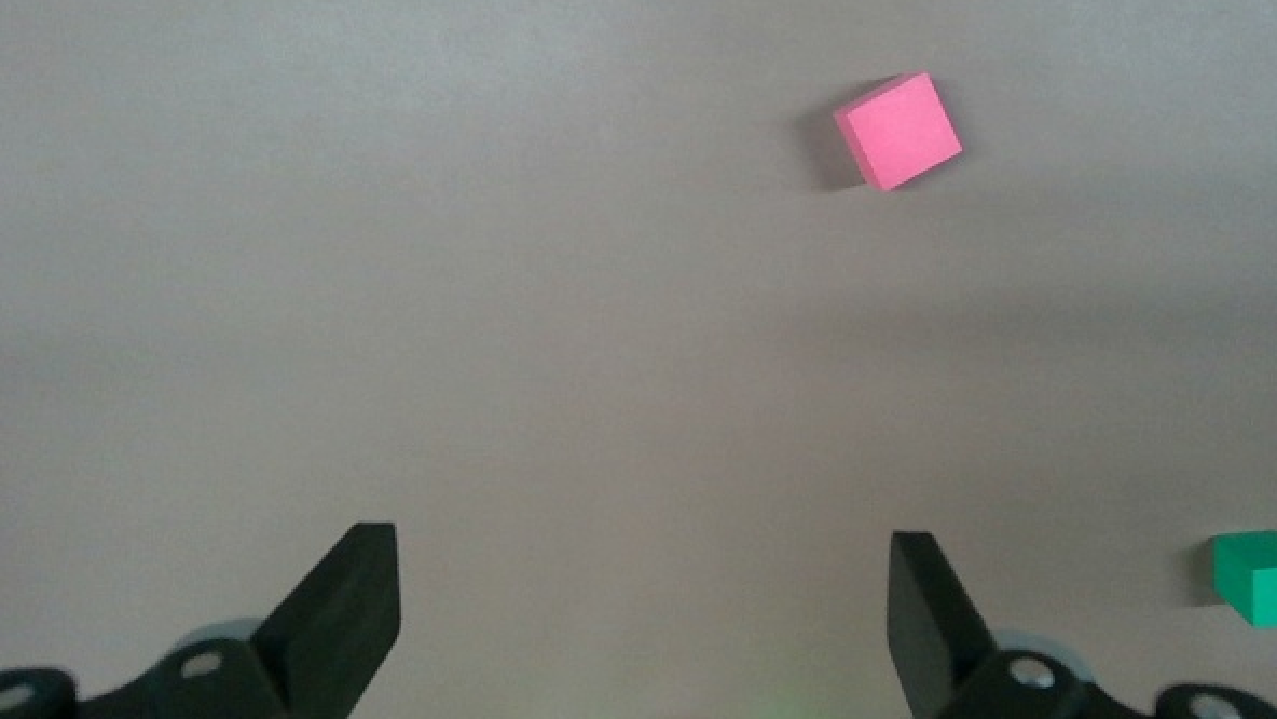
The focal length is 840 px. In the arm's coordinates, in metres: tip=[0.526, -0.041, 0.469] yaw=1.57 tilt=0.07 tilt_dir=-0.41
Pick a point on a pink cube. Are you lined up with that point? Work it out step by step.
Pink cube: pixel (898, 132)
Going straight down, the gripper lands at: (700, 249)
Error right in the picture ≈ 0.136 m
Error up in the picture ≈ 0.085 m
Picture right, in the arm's axes = (cos(yaw), sin(yaw)) = (cos(1.57), sin(1.57)) = (0.001, 1.000)
Picture up, in the arm's axes = (-sin(yaw), cos(yaw)) = (-1.000, 0.001)
Move = error right * picture right + error up * picture up = 0.136 * (0.001, 1.000) + 0.085 * (-1.000, 0.001) = (-0.085, 0.136) m
New position = tip + move = (0.526, -0.041) + (-0.085, 0.136) = (0.441, 0.095) m
Distance to move = sqrt((-0.085)^2 + 0.136^2) = 0.160 m
Lined up (within 0.02 m)? 0.160 >= 0.02, so no
